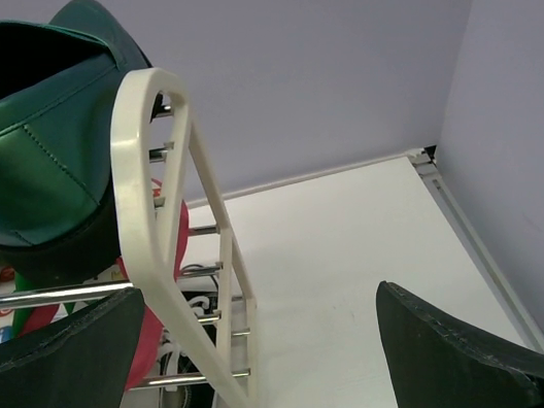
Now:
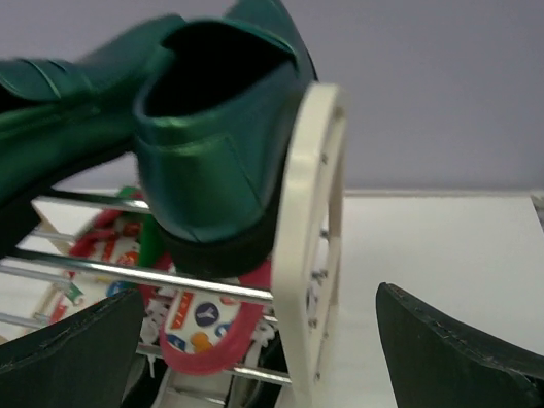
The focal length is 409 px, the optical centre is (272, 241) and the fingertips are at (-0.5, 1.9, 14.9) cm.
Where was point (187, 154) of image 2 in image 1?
out of view
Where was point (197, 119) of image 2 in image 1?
out of view
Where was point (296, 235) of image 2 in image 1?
[135, 215]
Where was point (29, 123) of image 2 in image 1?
out of view
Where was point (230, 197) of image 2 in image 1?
[51, 190]
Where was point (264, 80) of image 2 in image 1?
[67, 72]
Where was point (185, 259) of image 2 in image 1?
[27, 269]
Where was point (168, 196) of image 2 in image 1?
out of view
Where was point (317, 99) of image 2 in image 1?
[133, 83]
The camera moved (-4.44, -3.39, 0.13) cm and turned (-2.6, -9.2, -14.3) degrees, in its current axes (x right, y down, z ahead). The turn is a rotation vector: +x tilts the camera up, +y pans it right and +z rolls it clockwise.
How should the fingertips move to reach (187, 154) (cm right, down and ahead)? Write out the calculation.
In image 1: out of view, so can't triangulate
Estimated depth: about 18.8 cm
Right of the camera = (x - centre x) * depth / focal length = (187 - 272) * 18.8 / 409 = -3.9 cm
Down from the camera = (y - centre y) * depth / focal length = (154 - 241) * 18.8 / 409 = -4.0 cm
Offset = (right, down, depth) - fingertips = (-3.9, -4.0, 18.8) - (-0.5, 1.9, 14.9) = (-3.4, -5.9, 3.9) cm
Between the fingers? no
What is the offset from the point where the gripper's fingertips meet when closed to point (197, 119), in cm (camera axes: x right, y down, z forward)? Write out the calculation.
In image 1: out of view, so can't triangulate
Estimated depth: about 18.3 cm
Right of the camera = (x - centre x) * depth / focal length = (197 - 272) * 18.3 / 409 = -3.4 cm
Down from the camera = (y - centre y) * depth / focal length = (119 - 241) * 18.3 / 409 = -5.5 cm
Offset = (right, down, depth) - fingertips = (-3.4, -5.5, 18.3) - (-0.5, 1.9, 14.9) = (-2.9, -7.4, 3.4) cm
Between the fingers? no
